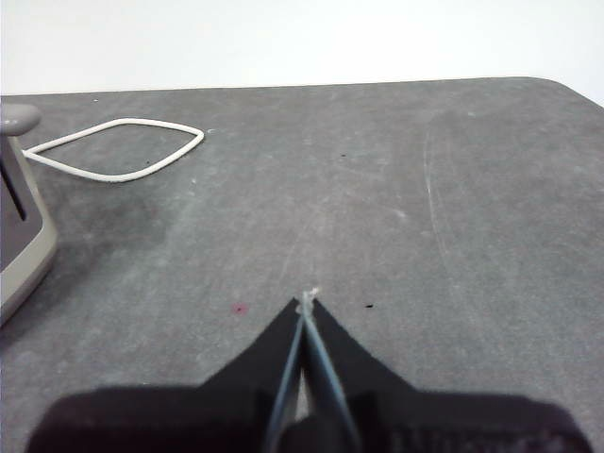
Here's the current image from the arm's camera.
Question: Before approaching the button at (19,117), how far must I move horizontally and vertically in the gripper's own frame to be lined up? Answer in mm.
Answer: 164 mm left, 42 mm up

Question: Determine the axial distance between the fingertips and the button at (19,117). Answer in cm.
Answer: 13.2 cm

